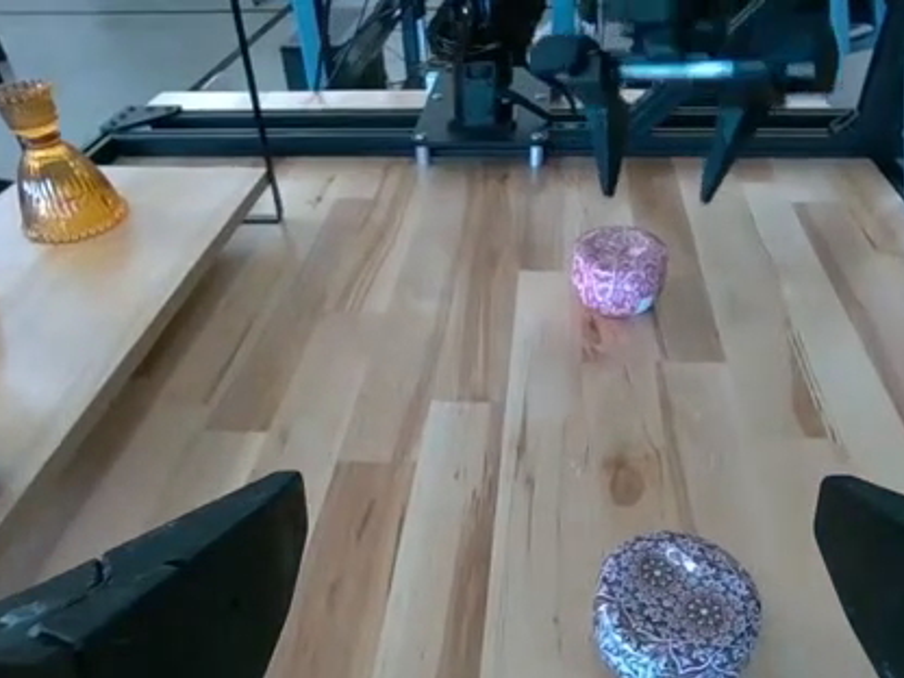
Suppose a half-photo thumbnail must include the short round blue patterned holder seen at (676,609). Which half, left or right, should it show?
right
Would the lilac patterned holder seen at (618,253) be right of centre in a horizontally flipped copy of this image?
no
